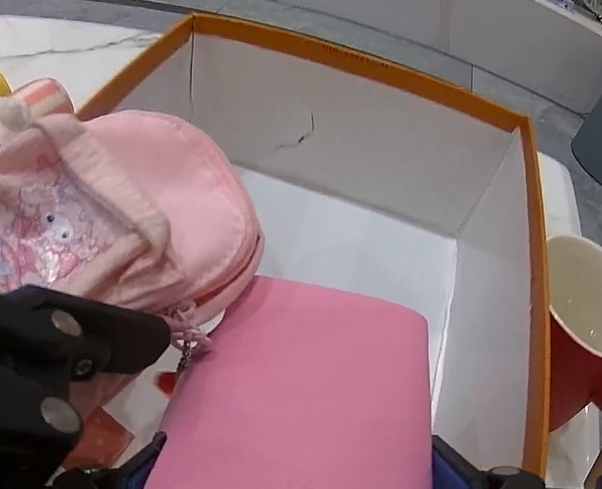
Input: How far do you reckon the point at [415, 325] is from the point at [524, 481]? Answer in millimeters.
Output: 74
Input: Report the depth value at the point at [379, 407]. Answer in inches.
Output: 5.0
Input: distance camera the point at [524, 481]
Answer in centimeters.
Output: 8.5
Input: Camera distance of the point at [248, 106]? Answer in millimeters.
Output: 325
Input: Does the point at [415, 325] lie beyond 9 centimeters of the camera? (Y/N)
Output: Y
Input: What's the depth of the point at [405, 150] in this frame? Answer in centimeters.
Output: 31.7
